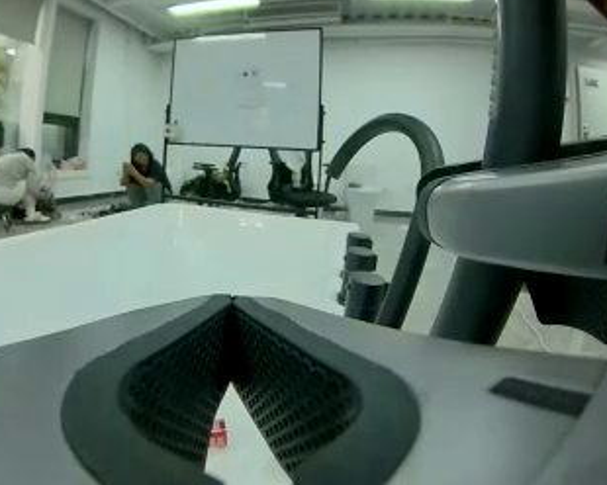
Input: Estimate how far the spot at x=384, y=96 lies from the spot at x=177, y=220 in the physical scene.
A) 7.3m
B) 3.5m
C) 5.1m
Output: B
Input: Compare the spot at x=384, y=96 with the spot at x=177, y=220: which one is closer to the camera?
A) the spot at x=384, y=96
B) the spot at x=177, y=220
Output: B
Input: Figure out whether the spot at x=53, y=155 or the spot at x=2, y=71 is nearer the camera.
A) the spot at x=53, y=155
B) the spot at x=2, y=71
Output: B
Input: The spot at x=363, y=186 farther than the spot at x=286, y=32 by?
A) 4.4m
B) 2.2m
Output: B
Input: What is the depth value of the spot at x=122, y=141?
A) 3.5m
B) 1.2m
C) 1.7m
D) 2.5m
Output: A
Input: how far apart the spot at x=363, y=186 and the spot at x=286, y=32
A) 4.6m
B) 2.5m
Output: B
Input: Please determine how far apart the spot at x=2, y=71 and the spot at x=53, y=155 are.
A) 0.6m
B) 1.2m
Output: B
